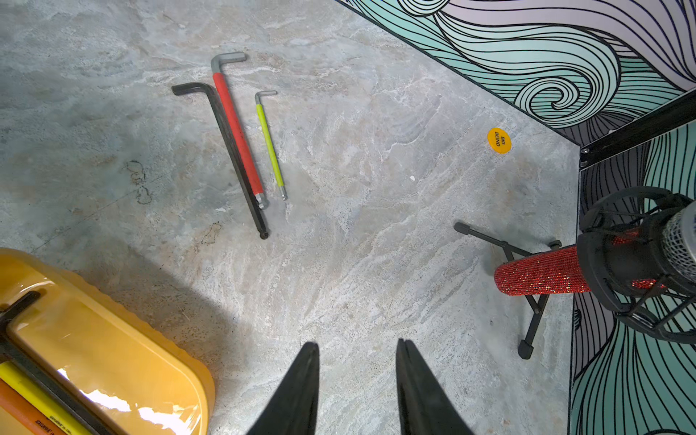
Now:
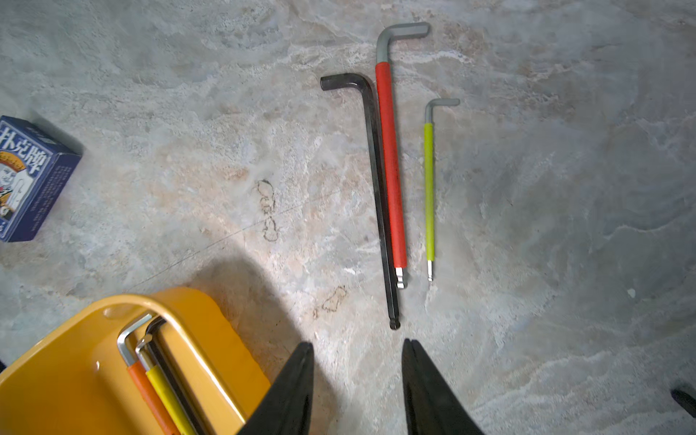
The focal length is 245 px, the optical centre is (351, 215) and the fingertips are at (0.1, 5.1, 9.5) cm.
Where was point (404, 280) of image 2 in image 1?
[264, 203]
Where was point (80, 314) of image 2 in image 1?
out of view
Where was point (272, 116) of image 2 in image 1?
[134, 117]
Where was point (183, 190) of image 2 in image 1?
[48, 182]
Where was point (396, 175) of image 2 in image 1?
[243, 138]
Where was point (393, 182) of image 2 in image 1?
[240, 140]
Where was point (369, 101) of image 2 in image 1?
[214, 98]
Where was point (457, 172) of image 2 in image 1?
[287, 131]
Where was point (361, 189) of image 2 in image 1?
[219, 152]
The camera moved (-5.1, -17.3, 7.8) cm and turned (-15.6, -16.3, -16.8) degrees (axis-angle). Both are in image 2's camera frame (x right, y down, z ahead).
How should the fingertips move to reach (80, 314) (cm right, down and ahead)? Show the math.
Same point in image 1: out of view, so can't triangulate
Estimated depth ≈ 17.2 cm
Right of the camera ≈ -19.2 cm
Down from the camera ≈ 6.5 cm
Offset = (right, down, depth) - fingertips = (-19.2, 6.5, 17.2) - (0.1, 5.1, 9.5) = (-19.3, 1.4, 7.7) cm
Would the fingertips close on that exact spot? no
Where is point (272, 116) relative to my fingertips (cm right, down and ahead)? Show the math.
Same point in image 1: (134, 117)
Lens distortion: small
With the camera's turn undone = (134, 117) rotated by (15.6, 16.3, 16.8) degrees = (253, 4)
Disparity in y = 4 - 116 = -112 px
Pixels from centre = 4 - 215 = -211 px
Depth = (focal length * move down - pixels from centre * move ahead) / disparity = (245 * (-17.3) - (-211) * 7.8) / (-112) = (-4238.5 - (-1645.8)) / (-112) = -2592.7 / (-112) = 23.1 cm
Right of the camera ≈ -7.5 cm
Down from the camera ≈ -8.7 cm
Offset = (right, down, depth) - fingertips = (-7.5, -8.7, 23.1) - (0.1, 5.1, 9.5) = (-7.6, -13.8, 13.6) cm
Would the fingertips close on that exact spot? no
